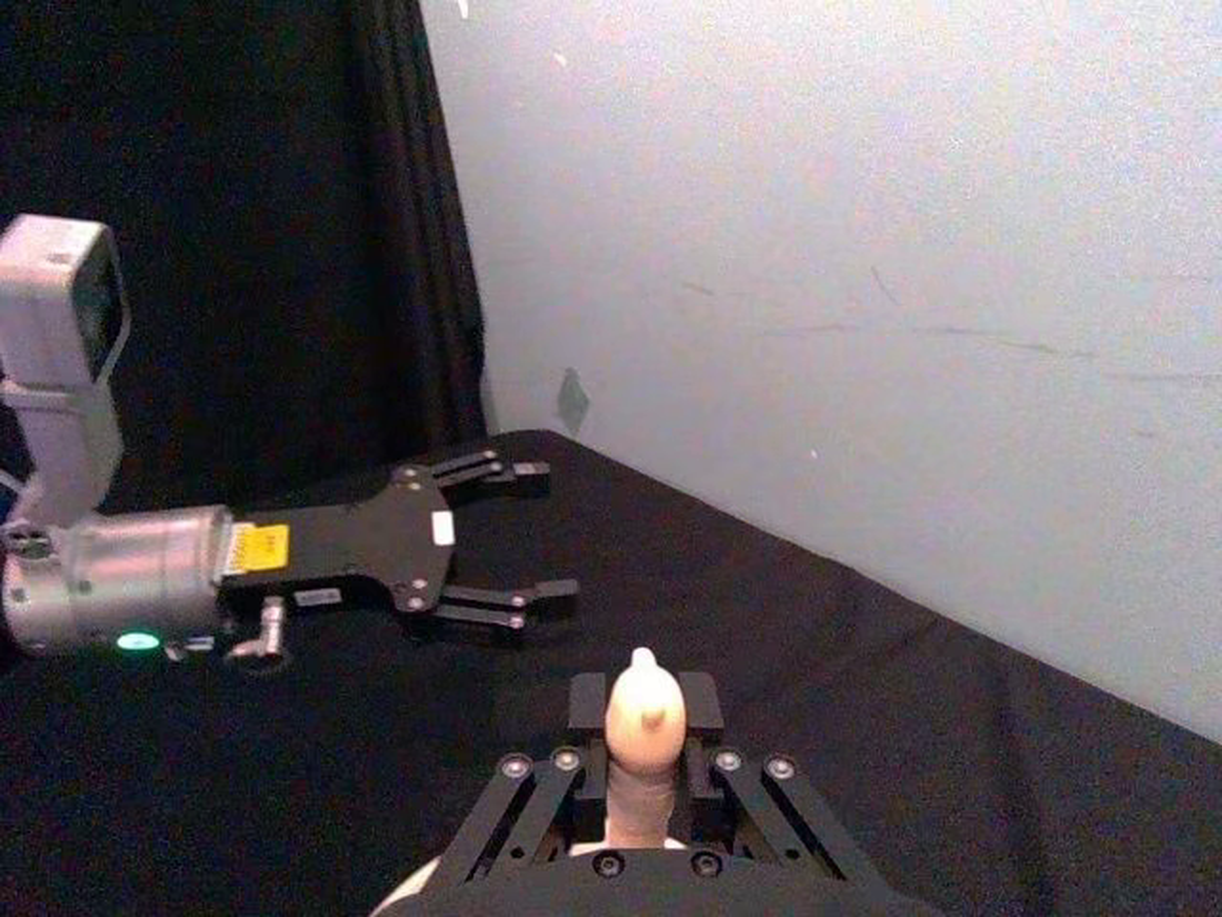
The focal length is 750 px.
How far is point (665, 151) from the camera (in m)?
0.577
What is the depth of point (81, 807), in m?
0.387
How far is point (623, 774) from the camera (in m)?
0.145
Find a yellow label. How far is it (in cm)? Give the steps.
Pixel: (260, 549)
Endpoints: (236, 550), (287, 546)
Apparent size = √((287 - 236)² + (550 - 546)²) = 51 px
Actual size ≈ 2.1 cm
Distance = focal length × actual size / apparent size = 750 × 2.1 / 51 = 30.9 cm
